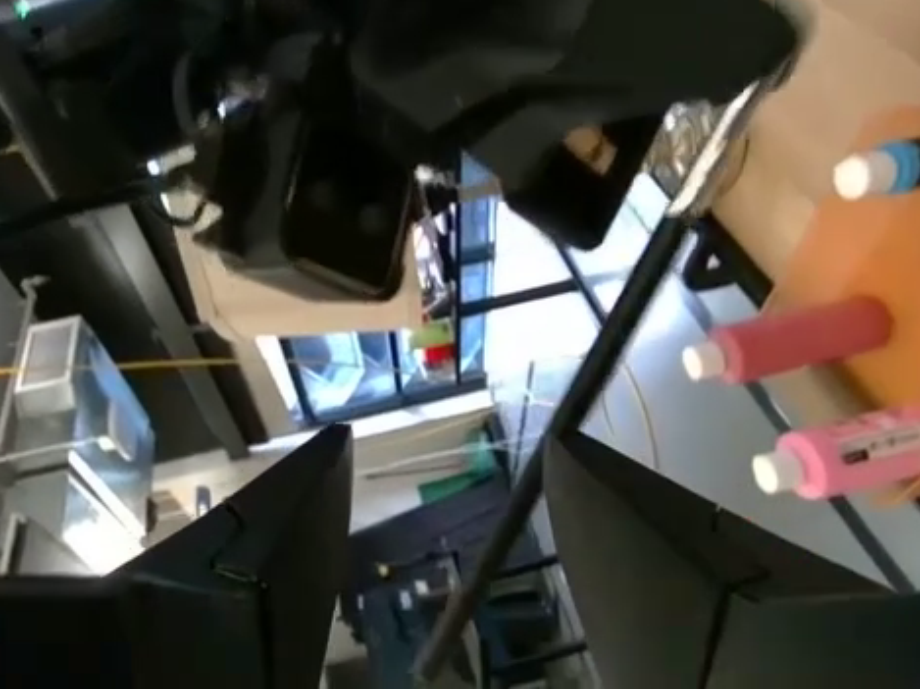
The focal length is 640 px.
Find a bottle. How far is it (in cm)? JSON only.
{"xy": [860, 454], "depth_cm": 44.4}
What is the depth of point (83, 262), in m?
3.711
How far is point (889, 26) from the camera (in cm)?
46.5
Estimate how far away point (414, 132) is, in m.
0.164
